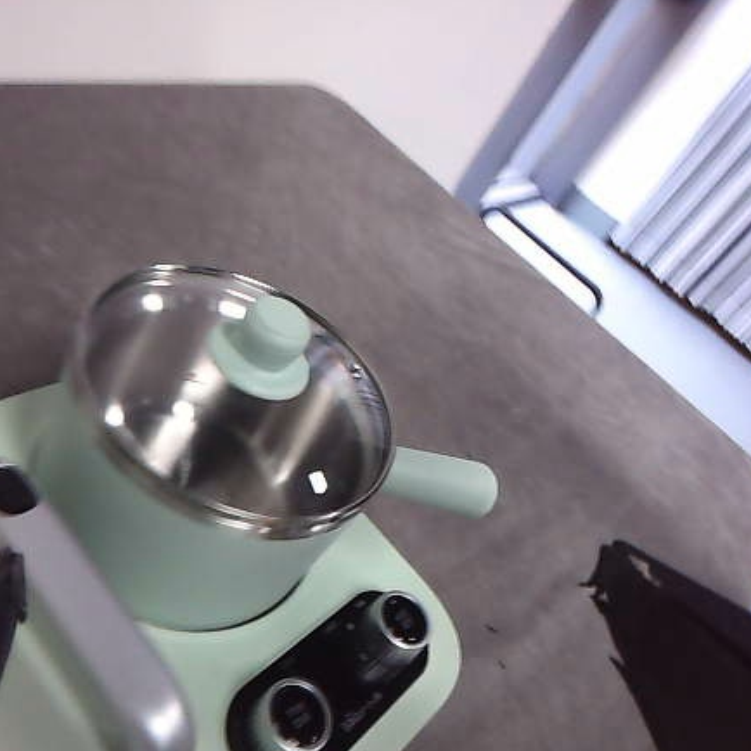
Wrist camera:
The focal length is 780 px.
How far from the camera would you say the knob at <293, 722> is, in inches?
approximately 13.3 inches
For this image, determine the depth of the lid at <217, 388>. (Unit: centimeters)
approximately 34.5 centimeters
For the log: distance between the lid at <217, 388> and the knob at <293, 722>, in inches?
approximately 5.8 inches
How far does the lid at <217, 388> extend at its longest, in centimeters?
approximately 15.1 centimeters
